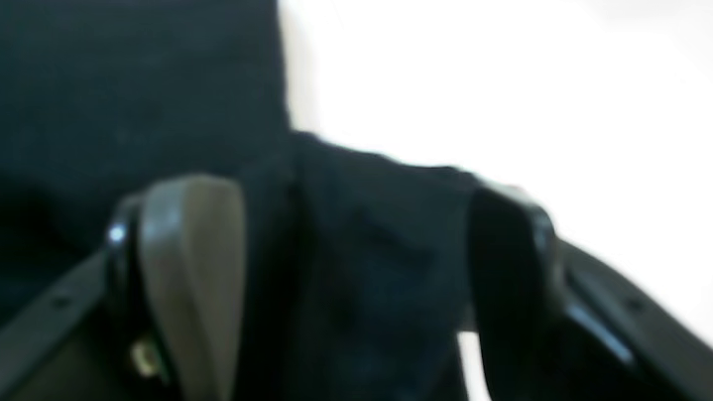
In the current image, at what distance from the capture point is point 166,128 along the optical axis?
171 mm

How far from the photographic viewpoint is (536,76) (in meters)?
0.241

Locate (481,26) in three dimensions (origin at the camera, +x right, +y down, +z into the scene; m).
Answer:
(0.054, -0.074, 0.244)

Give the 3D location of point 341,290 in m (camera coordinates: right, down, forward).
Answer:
(-0.004, 0.027, 0.162)

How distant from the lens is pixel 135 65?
0.177 meters

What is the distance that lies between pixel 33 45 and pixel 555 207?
0.639 ft

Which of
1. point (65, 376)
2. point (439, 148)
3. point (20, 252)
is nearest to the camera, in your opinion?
point (65, 376)

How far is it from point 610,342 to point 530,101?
0.182 meters

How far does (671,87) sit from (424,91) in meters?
0.117

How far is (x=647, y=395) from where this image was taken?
0.063 metres

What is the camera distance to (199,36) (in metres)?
0.184

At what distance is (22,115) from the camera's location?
0.165 metres

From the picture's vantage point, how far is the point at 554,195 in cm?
22.5

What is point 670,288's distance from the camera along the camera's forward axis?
0.221m

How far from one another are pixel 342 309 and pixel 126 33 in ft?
0.368

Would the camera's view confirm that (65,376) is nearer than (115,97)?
Yes

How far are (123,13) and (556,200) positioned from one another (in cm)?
17.3

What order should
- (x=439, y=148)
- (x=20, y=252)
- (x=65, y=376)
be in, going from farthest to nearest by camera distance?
(x=439, y=148) → (x=20, y=252) → (x=65, y=376)

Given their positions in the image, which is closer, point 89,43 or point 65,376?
point 65,376

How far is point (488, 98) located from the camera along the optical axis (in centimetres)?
23.3

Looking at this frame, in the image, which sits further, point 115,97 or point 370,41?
point 370,41

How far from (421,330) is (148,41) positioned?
0.413ft

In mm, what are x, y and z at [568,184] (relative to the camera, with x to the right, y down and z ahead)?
(88, -6, 227)
